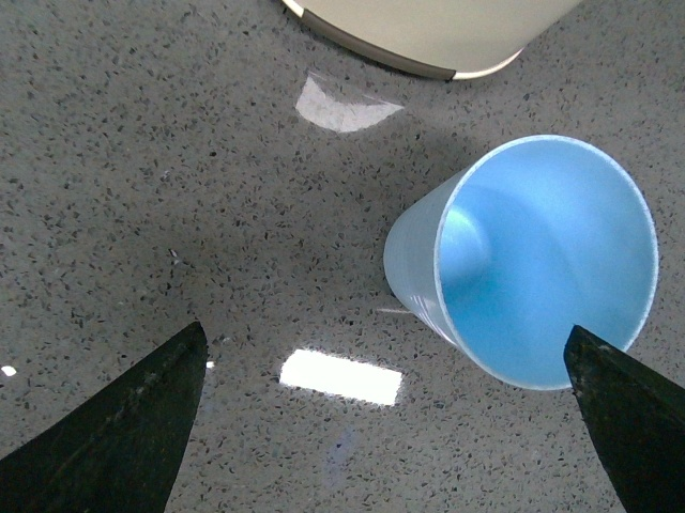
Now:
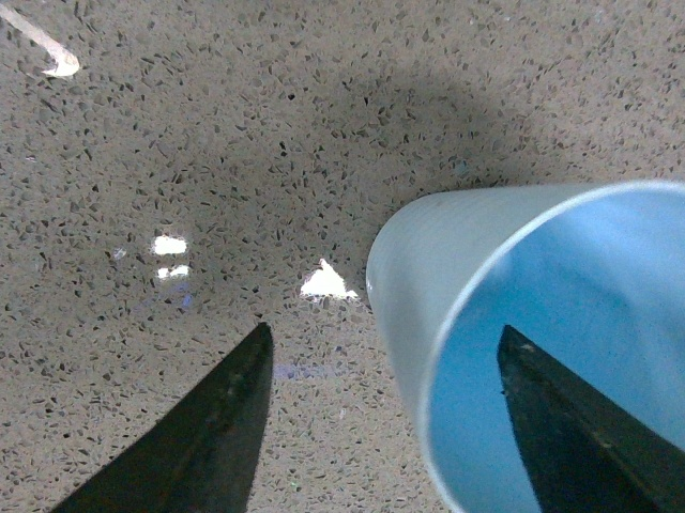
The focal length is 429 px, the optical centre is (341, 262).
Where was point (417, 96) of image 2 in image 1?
out of view
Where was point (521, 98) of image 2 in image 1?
out of view
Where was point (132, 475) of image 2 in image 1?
on the gripper
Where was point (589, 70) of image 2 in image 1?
out of view
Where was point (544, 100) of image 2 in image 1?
out of view
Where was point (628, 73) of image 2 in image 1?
out of view
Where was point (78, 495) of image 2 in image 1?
on the gripper
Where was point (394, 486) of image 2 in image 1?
out of view
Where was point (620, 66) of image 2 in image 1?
out of view
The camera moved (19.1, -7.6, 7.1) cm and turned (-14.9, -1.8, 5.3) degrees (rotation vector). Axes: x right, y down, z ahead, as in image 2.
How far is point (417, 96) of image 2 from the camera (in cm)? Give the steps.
Match in image 1: out of view, so can't triangulate
Depth: about 14.7 cm
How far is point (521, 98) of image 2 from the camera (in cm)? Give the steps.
Match in image 1: out of view, so can't triangulate
Depth: about 15.3 cm
